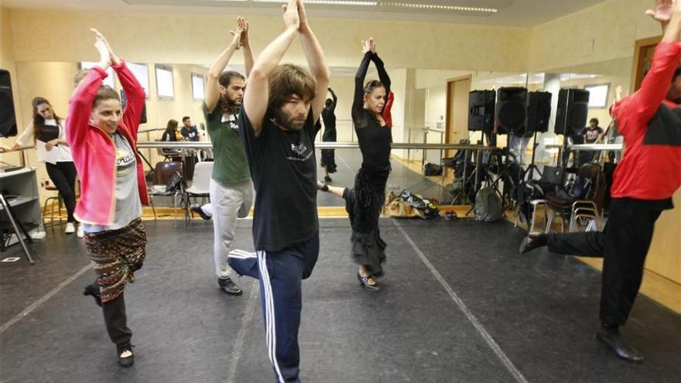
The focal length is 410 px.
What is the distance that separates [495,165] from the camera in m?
5.87

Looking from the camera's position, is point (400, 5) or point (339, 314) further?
point (400, 5)

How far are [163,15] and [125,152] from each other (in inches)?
164

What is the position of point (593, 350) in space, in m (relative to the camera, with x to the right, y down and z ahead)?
(1.50, 0.94, 2.43)

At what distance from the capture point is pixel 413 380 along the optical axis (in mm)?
2133

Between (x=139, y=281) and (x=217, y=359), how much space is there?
1.43m

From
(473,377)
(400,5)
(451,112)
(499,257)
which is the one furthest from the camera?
(451,112)

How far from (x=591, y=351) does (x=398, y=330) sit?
1.12m

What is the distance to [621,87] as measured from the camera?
14.3 feet

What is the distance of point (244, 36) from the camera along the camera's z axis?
87.6 inches

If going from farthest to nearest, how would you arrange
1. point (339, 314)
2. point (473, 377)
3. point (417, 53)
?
point (417, 53)
point (339, 314)
point (473, 377)

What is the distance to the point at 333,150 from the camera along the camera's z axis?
7.29 metres

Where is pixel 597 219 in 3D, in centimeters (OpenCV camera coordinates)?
(250, 27, 400)

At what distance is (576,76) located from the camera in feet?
17.3

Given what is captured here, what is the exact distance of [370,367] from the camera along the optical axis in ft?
7.36

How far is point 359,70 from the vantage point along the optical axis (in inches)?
110

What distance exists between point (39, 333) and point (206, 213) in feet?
5.01

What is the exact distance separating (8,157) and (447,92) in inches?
274

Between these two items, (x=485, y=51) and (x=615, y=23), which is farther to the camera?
(x=485, y=51)

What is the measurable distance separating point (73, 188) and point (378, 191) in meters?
3.62

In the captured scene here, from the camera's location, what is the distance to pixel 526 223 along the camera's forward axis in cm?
501

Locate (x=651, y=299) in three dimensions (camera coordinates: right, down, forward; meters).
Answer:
(2.36, 0.82, 3.11)

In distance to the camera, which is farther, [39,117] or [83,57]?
[83,57]
